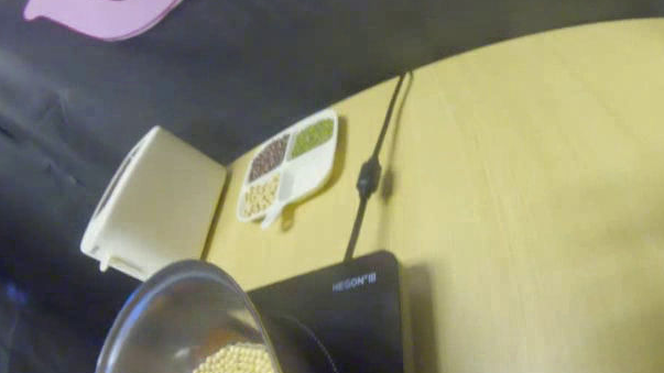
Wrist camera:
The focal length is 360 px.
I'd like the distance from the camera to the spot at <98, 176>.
61.3 centimeters or so.
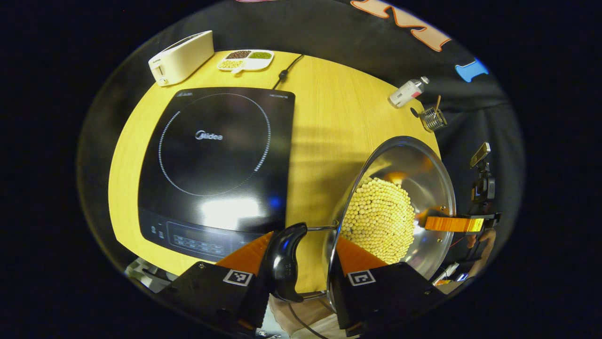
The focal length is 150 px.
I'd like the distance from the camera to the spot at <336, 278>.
6.8 centimeters or so.
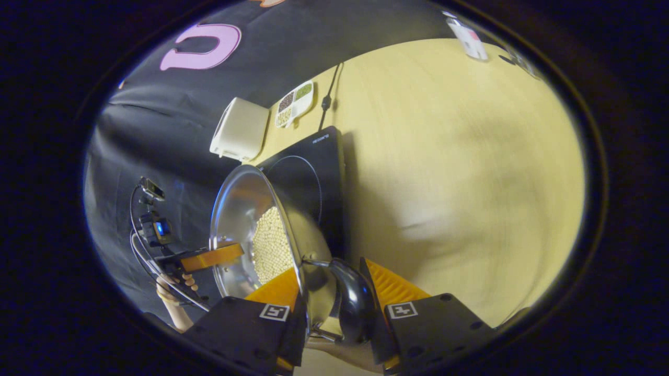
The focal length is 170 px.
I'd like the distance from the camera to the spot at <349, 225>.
27.3 centimeters or so.
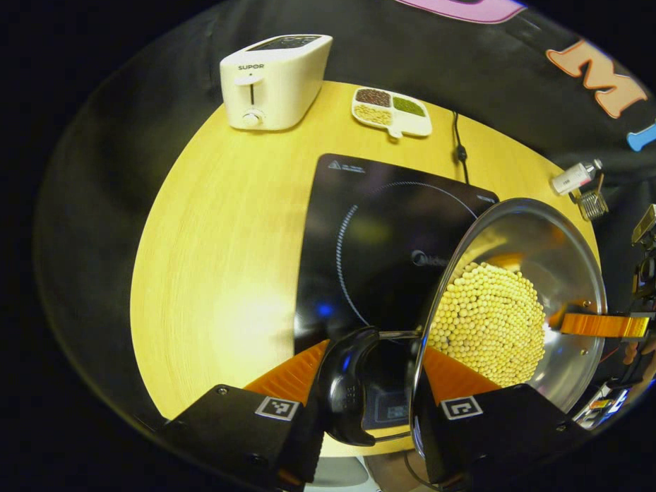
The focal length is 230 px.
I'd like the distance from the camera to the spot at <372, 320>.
19.3 centimeters or so.
